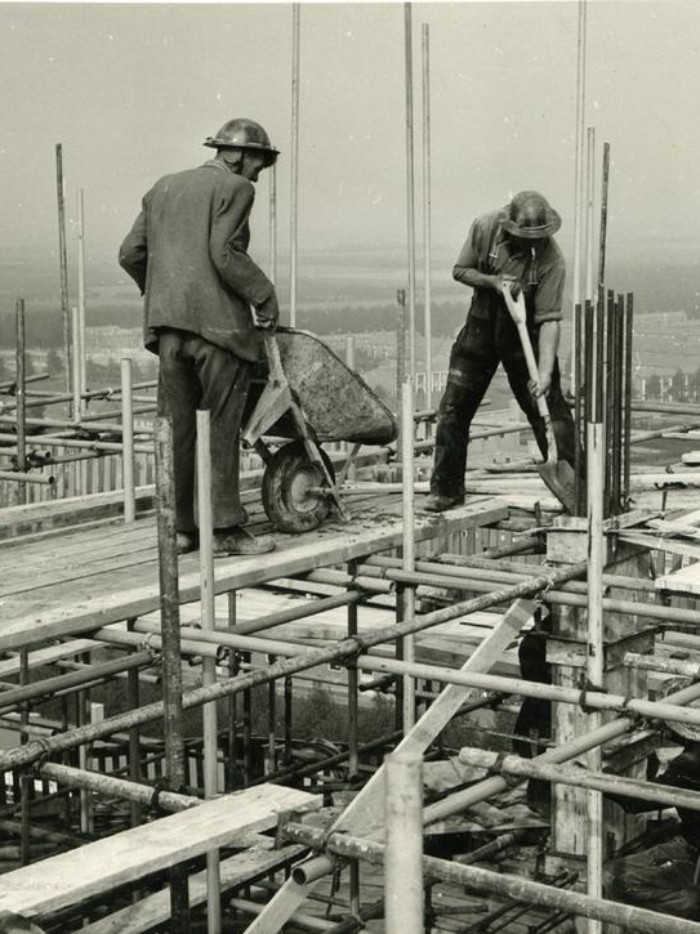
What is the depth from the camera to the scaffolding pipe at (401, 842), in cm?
322.1
